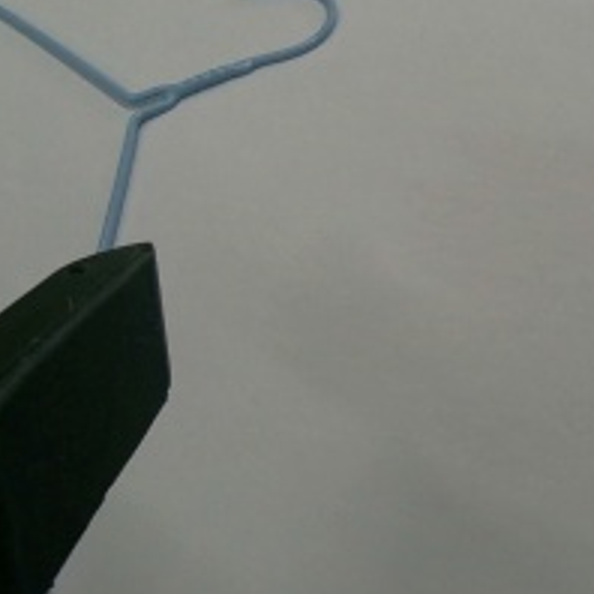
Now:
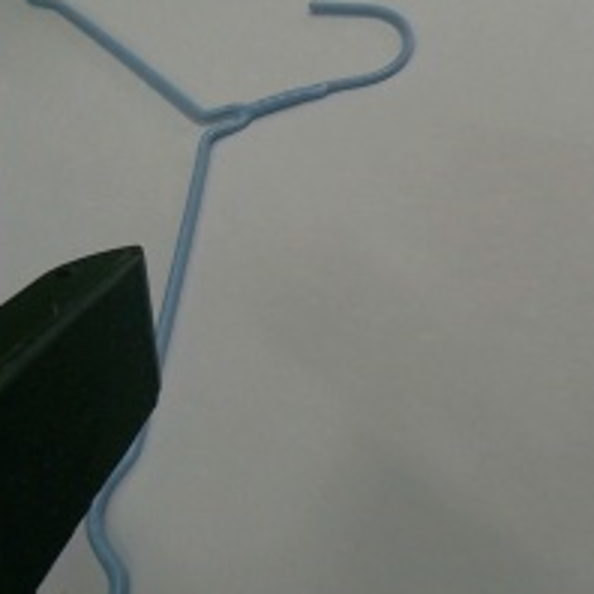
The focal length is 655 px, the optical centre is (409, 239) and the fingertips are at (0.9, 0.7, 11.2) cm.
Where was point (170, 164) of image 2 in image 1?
[100, 150]
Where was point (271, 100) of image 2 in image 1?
[197, 79]
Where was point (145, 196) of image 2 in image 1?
[76, 182]
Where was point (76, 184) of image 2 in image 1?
[9, 176]
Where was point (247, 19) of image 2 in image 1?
[175, 5]
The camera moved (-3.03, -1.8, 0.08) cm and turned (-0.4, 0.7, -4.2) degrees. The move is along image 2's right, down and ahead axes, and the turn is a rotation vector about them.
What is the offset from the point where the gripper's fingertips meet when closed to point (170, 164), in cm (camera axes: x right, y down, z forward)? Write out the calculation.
Match in image 1: (100, 150)
Lens distortion: small
Without the rotation = (100, 150) rotated by (0.4, -0.7, 4.2) degrees = (97, 122)
Disparity in x = 97 − 170 = -73 px
Pixels from centre = 97 − 409 = -312 px
Depth = (focal length × move right − pixels from centre × move ahead) / disparity = (655 × (-3.03) − (-312) × 0.08) / (-73) = (-1984.65 − (-24.96)) / (-73) = -1959.69 / (-73) = 26.8 cm
Right of the camera = (x − centre x) × depth / focal length = (170 − 409) × 26.8 / 655 = -9.8 cm
Down from the camera = (y − centre y) × depth / focal length = (164 − 239) × 26.8 / 655 = -3.1 cm
From the fingertips = (right, down, depth) − fingertips = (-9.8, -3.1, 26.8) − (0.9, 0.7, 11.2) = (-10.7, -3.8, 15.6) cm
Would closing now pinch that exact spot? no
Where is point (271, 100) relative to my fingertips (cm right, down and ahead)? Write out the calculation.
Match in image 1: (197, 79)
Lens distortion: small
Without the rotation = (197, 79) rotated by (0.4, -0.7, 4.2) degrees = (200, 58)
Disparity in x = 200 − 271 = -71 px
Pixels from centre = 200 − 409 = -209 px
Depth = (focal length × move right − pixels from centre × move ahead) / disparity = (655 × (-3.03) − (-209) × 0.08) / (-71) = (-1984.65 − (-16.72)) / (-71) = -1967.93 / (-71) = 27.7 cm
Right of the camera = (x − centre x) × depth / focal length = (271 − 409) × 27.7 / 655 = -5.8 cm
Down from the camera = (y − centre y) × depth / focal length = (100 − 239) × 27.7 / 655 = -5.9 cm
From the fingertips = (right, down, depth) − fingertips = (-5.8, -5.9, 27.7) − (0.9, 0.7, 11.2) = (-6.7, -6.6, 16.5) cm
Would closing now pinch that exact spot? no
